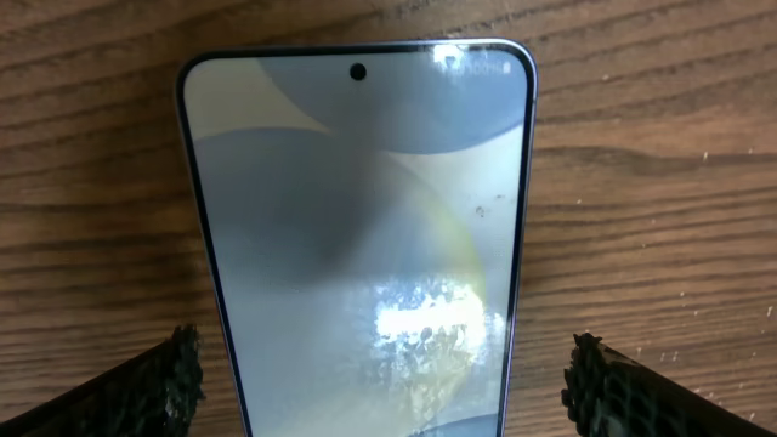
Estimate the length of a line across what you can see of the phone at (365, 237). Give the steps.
Actual size ≈ 7.9 cm
Opposite edges: (204, 237), (521, 237)
Apparent size = 521 - 204 = 317 px
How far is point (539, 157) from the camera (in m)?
0.099
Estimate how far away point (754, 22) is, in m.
0.092
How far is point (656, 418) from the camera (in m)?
0.067
